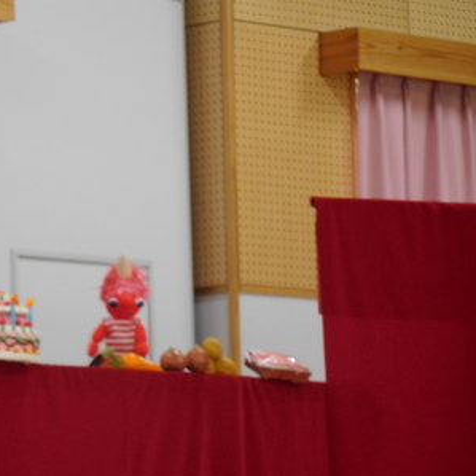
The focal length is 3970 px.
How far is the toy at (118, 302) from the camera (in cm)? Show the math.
Endpoints: (121, 256), (120, 355)
Actual size ≈ 23.3 cm
Size in the image = √((121 − 120)² + (355 − 256)²) = 99 px
Depth = focal length × actual size ÷ size in the image = 3970 × 23.3 ÷ 99 = 934.4 cm
